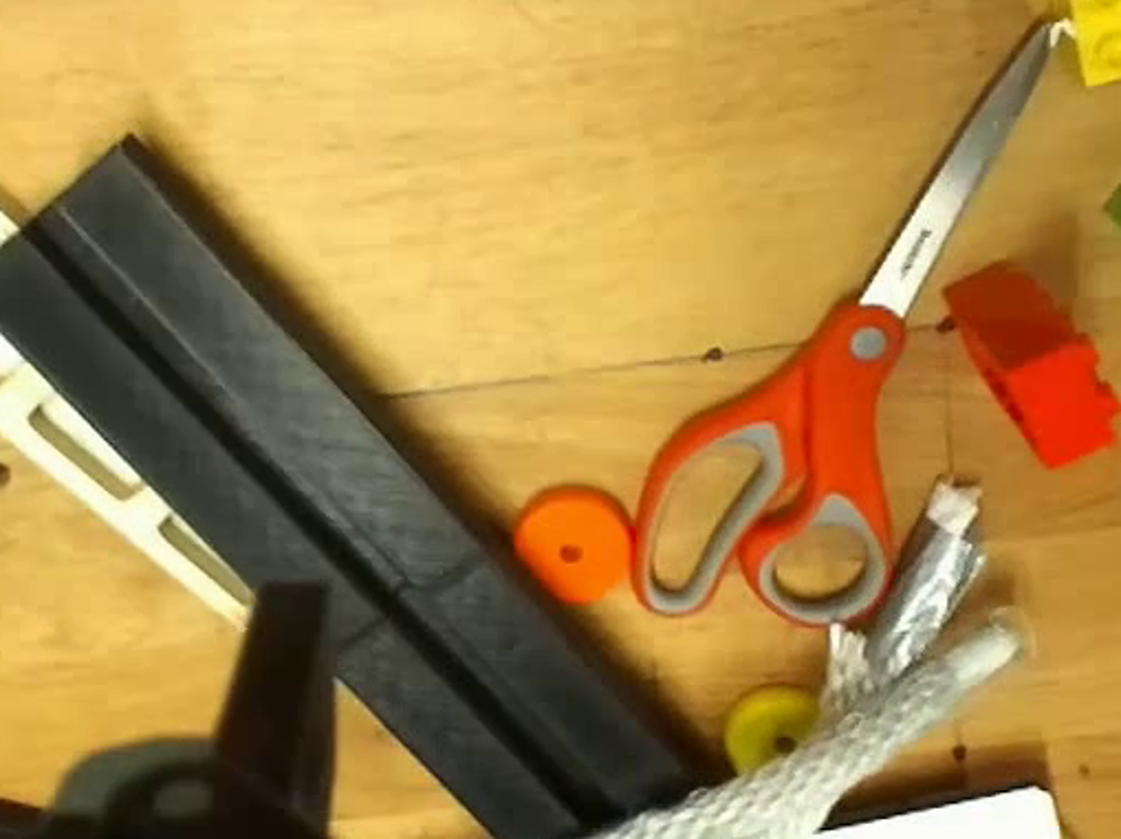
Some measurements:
Operator: If the picture were mirrored horizontally, on which side of the red block at x=1034, y=360 would the orange token at x=573, y=542 show up, left or right? Format: JSON
Robot: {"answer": "right"}
Operator: Suppose two copies of the red block at x=1034, y=360 slid sideways at the same speed in opposite directions. Which way, right or left, is the one that exits the photo last going? Format: JSON
Robot: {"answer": "left"}
Operator: If y coordinates were measured upward from the bottom edge of the photo, which of the orange token at x=573, y=542 or the red block at x=1034, y=360 would have the smaller y? Format: JSON
Robot: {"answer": "the orange token"}
